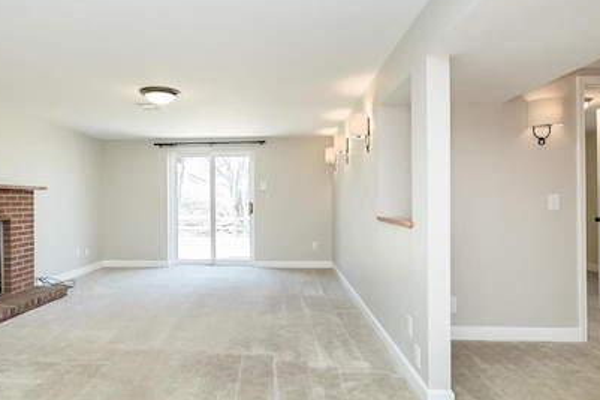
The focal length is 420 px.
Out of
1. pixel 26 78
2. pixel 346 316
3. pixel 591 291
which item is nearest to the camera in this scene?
pixel 26 78

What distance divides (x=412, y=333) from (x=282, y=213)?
4.64 meters

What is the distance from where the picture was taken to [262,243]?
7144mm

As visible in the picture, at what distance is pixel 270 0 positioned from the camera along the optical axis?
2.23 m

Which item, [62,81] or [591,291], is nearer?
[62,81]

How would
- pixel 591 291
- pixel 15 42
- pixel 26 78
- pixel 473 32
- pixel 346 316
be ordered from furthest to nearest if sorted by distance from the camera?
pixel 591 291 → pixel 346 316 → pixel 26 78 → pixel 15 42 → pixel 473 32

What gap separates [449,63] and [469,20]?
20.0 inches

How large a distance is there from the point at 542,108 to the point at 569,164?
53cm

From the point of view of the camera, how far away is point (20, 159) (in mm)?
4578

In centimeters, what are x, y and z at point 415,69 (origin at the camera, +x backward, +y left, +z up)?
(-257, -64, 75)

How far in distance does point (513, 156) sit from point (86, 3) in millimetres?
3317

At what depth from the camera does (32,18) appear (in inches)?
89.2

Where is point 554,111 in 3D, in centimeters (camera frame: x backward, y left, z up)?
(-350, -188, 66)

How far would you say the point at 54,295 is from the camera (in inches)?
172

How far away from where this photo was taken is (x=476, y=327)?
11.9ft

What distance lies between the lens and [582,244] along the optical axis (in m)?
3.67

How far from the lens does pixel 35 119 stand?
4865 millimetres

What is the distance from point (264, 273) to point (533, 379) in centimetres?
414

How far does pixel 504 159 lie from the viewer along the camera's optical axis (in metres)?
3.69

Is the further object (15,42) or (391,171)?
(391,171)

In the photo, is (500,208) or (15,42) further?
(500,208)

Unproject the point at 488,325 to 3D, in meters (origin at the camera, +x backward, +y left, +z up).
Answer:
(-3.64, -1.49, -1.02)

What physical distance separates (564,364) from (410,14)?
2.50 metres
